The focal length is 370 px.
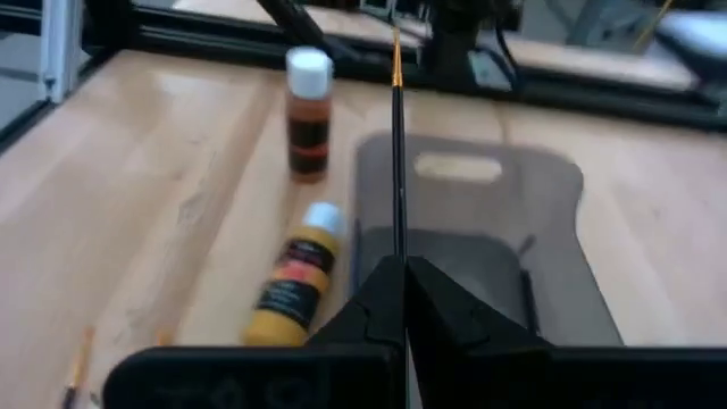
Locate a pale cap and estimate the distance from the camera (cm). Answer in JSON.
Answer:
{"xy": [324, 217], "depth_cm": 24.0}

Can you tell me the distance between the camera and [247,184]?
0.971 ft

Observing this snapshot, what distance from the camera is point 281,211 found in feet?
0.924

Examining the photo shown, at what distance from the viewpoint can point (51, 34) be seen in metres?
0.328

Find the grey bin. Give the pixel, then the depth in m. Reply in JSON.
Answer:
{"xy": [478, 216], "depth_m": 0.268}

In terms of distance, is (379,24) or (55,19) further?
(379,24)

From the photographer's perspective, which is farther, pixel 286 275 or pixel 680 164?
pixel 680 164

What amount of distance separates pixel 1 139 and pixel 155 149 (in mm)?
116

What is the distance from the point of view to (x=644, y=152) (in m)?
0.388

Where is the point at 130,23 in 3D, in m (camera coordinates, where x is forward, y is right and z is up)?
(0.394, -0.254, 0.199)

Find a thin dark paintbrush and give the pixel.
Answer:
[398,148]

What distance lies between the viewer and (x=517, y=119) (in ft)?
1.323

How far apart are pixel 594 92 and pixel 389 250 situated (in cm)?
35.0

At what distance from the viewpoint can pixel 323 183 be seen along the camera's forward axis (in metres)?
0.306

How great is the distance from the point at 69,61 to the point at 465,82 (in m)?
0.390

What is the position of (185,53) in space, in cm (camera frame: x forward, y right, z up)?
(40.8, -20.0, 17.1)

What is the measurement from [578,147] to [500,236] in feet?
0.592

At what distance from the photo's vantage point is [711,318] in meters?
0.260

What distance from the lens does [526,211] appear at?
10.07 inches

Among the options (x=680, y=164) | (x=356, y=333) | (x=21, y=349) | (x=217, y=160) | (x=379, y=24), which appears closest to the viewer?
(x=356, y=333)
